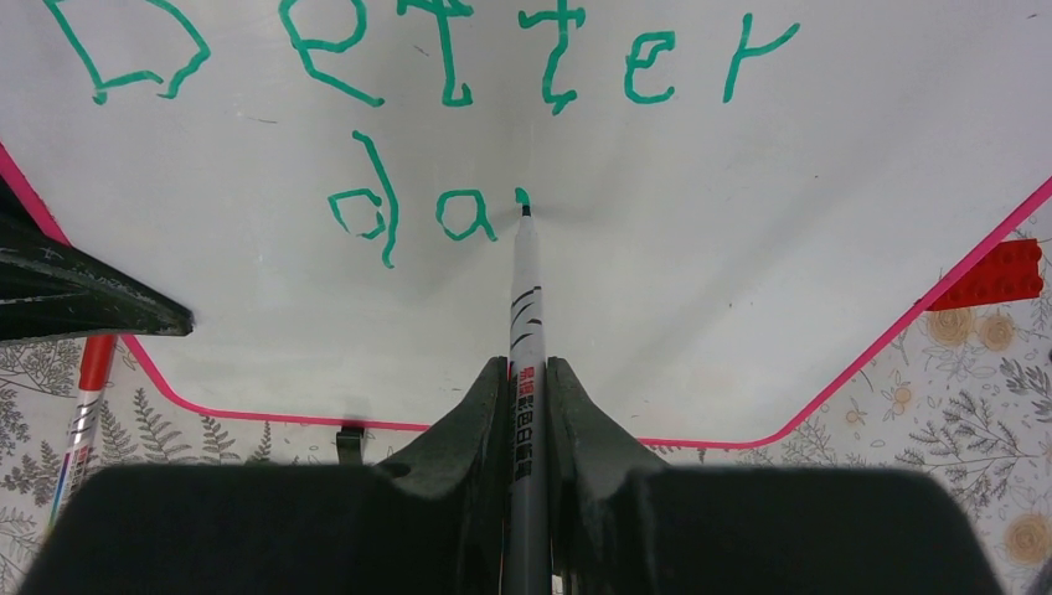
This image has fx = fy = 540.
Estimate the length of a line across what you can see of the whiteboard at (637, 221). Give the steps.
Actual size ≈ 35.2 cm
Edges: (40, 221), (1017, 221)
Size in pixels = 1017 − 40 = 977 px
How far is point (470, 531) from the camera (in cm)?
6.0
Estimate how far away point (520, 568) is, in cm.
8.9
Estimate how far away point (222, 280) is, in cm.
21.3
